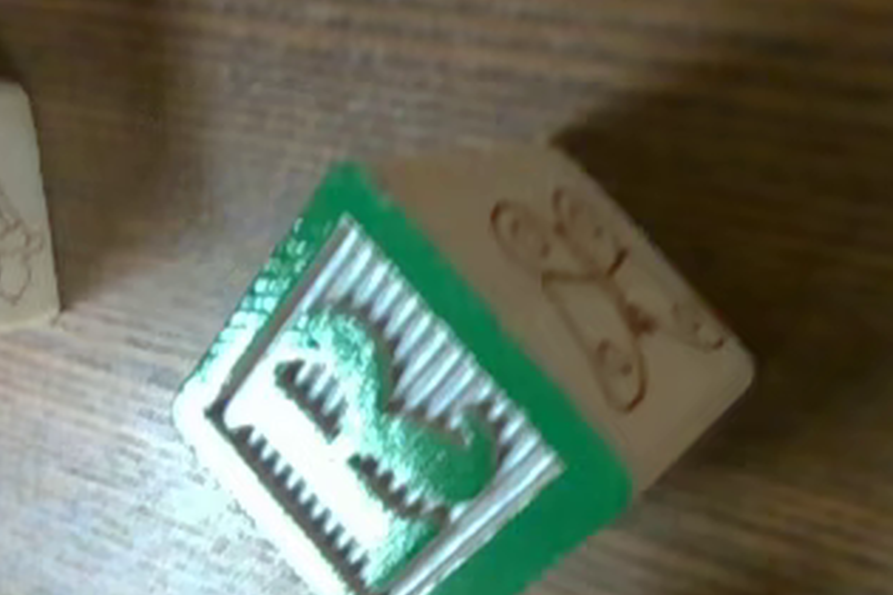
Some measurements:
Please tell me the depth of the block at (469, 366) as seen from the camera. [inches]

2.4

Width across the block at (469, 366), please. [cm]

4.0

